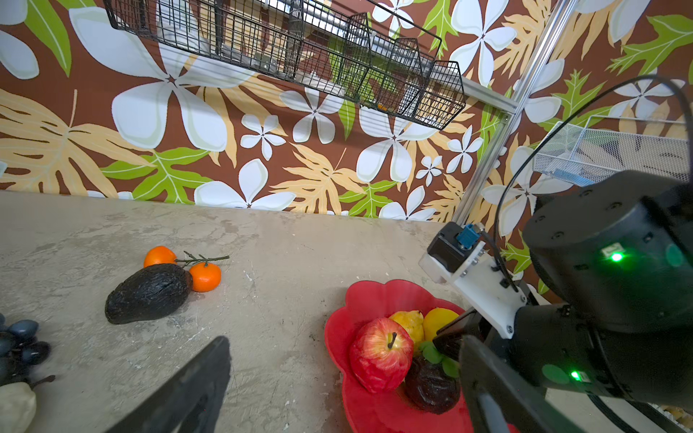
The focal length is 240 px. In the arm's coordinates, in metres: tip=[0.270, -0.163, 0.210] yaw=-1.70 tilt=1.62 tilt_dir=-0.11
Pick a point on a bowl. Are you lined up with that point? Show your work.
Bowl: at (360, 300)
Spot straight below the gripper: below the picture
Error right in the picture ≈ 0.071 m
Error up in the picture ≈ 0.214 m
Picture right, in the arm's axes = (cos(yaw), sin(yaw)) = (cos(-1.70), sin(-1.70)) = (-0.129, -0.992)
Picture up, in the arm's axes = (-sin(yaw), cos(yaw)) = (0.992, -0.129)
Move = error right * picture right + error up * picture up = 0.071 * (-0.129, -0.992) + 0.214 * (0.992, -0.129) = (0.203, -0.098) m
Goal = tip + move = (0.270, -0.163) + (0.203, -0.098) = (0.473, -0.261) m
Distance to move = sqrt(0.203^2 + (-0.098)^2) = 0.225 m
Lined up (within 0.02 m)? 0.225 >= 0.02, so no
